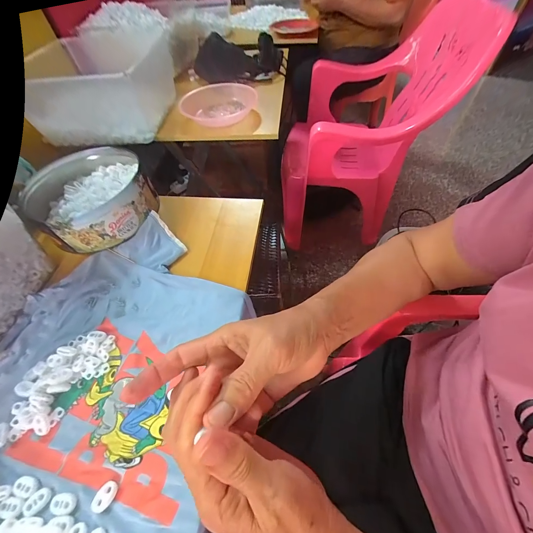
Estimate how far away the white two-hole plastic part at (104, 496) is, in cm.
24.2
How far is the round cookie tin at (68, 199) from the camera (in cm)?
46.0
